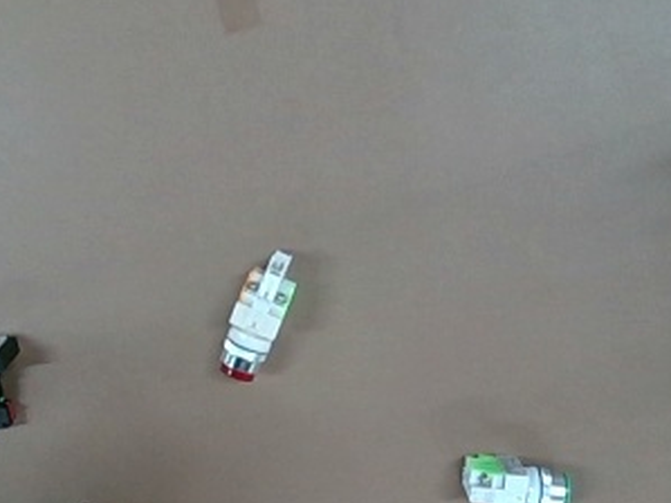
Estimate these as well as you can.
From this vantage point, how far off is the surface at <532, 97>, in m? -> Estimated at 0.545 m.
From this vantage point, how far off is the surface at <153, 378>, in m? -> Estimated at 0.571 m.
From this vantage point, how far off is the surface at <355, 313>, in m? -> Estimated at 0.563 m.
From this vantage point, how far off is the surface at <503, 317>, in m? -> Estimated at 0.560 m.
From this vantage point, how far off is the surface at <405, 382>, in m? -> Estimated at 0.567 m.
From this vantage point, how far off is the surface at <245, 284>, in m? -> Estimated at 0.562 m.
